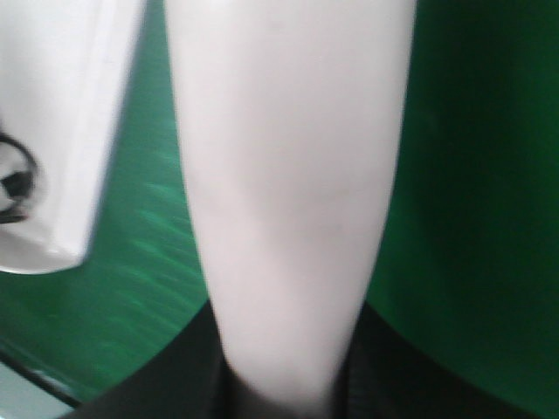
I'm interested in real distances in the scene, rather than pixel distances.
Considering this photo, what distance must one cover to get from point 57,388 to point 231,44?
0.311m

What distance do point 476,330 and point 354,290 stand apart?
7.39 inches

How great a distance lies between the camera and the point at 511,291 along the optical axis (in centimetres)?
22.7

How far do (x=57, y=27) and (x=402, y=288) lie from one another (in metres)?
0.262

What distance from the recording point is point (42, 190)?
0.286 metres

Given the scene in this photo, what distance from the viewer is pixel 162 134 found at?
0.879 ft

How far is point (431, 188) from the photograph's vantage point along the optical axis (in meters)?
0.231

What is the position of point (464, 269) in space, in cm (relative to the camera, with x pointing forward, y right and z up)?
(23.2, 9.7, -3.9)

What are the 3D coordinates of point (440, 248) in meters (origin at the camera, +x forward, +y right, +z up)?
(0.234, 0.086, -0.028)

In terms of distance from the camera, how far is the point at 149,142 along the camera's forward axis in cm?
27.2

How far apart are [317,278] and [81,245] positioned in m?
0.242

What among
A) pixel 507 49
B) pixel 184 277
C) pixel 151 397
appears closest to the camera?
pixel 151 397

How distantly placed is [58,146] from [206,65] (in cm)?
25.1

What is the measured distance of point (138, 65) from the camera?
10.39 inches

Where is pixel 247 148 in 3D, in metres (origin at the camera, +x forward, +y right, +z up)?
(0.072, -0.006, 0.008)

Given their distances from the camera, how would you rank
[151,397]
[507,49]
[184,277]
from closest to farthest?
1. [151,397]
2. [507,49]
3. [184,277]

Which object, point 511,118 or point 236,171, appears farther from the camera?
point 511,118

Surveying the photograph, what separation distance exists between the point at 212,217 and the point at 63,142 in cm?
24.1

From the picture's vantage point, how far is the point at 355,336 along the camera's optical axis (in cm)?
8.9

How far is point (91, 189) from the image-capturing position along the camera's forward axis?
27.9cm

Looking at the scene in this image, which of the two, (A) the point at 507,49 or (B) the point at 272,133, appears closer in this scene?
(B) the point at 272,133

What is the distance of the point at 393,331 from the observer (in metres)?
0.088
